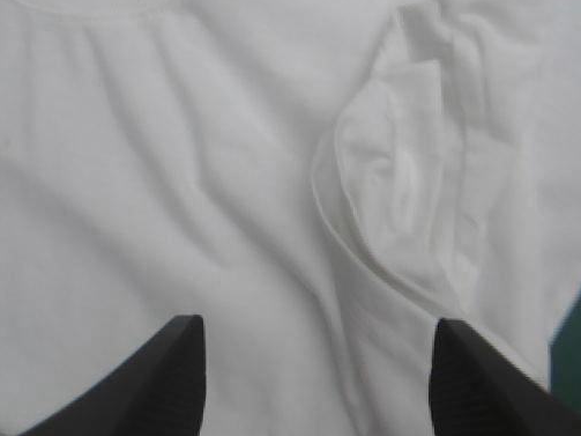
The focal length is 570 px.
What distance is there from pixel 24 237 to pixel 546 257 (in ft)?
0.737

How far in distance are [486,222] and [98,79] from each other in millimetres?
172

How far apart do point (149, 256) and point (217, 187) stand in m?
0.044

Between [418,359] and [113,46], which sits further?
[113,46]

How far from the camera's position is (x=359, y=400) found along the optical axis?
0.758 ft

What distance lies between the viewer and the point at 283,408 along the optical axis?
246 millimetres

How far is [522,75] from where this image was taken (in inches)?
8.09

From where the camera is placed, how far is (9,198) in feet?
0.877

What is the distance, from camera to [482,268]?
0.216m

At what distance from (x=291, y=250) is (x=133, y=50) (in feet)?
0.354

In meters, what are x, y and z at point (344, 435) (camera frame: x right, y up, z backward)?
(0.023, -0.091, -0.241)

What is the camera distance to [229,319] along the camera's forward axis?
24.7 cm

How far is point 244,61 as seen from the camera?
0.232 m

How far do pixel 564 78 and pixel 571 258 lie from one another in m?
0.066

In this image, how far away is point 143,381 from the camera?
3.61 inches

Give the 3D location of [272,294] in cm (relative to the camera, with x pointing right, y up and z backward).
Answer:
(-0.8, -3.2, -24.1)

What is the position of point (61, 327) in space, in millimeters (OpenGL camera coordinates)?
(-105, -50, -269)

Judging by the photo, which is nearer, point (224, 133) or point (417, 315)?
point (417, 315)

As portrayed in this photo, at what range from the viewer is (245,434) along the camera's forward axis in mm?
252

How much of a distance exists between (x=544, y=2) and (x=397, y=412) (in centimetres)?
15.6
